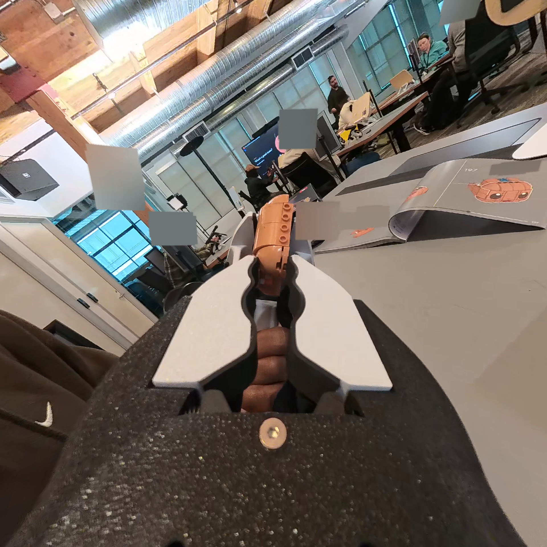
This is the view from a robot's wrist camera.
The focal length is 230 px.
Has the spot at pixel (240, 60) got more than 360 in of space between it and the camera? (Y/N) N
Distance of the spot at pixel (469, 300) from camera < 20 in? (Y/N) Y
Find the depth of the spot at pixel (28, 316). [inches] ~81.6 in
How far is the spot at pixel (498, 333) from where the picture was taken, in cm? ~17.5 cm
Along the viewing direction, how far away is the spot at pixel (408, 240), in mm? ~333 mm
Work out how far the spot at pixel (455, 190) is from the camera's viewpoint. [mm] ~284 mm
